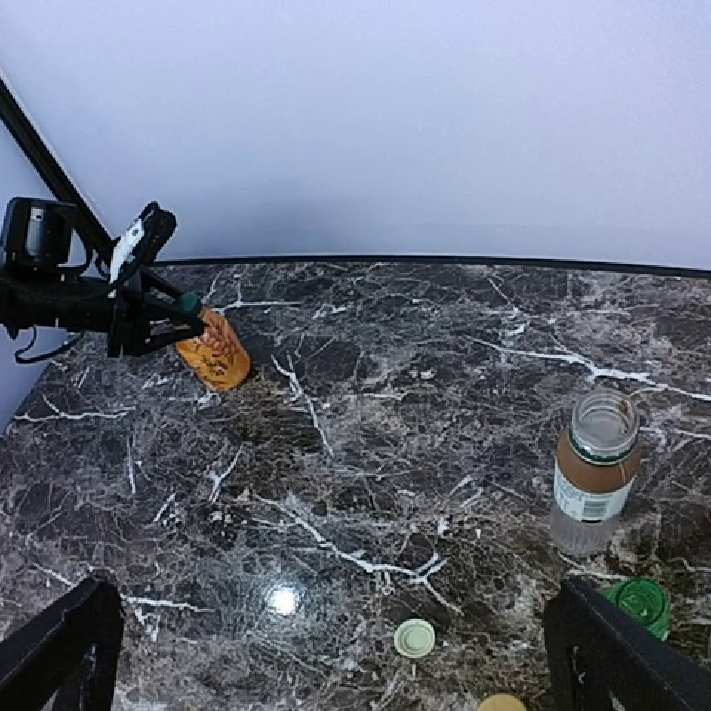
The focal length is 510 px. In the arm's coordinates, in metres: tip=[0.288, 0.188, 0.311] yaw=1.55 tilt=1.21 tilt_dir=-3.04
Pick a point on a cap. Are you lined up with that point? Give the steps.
Cap: pixel (415, 637)
Where the gripper would land, going straight down: (467, 696)
Error right in the picture ≈ -0.035 m
Error up in the picture ≈ 0.050 m
Picture right, in the arm's axes = (cos(yaw), sin(yaw)) = (cos(1.55), sin(1.55)) = (0.021, 1.000)
Picture up, in the arm's axes = (-sin(yaw), cos(yaw)) = (-1.000, 0.021)
Move = error right · picture right + error up · picture up = -0.035 · (0.021, 1.000) + 0.050 · (-1.000, 0.021) = (-0.051, -0.034) m
New position = tip + move = (0.288, 0.188) + (-0.051, -0.034) = (0.237, 0.154) m
Distance to move = √((-0.051)² + (-0.034)²) = 0.061 m
Lined up (within 0.02 m)? 0.061 ≥ 0.02, so no
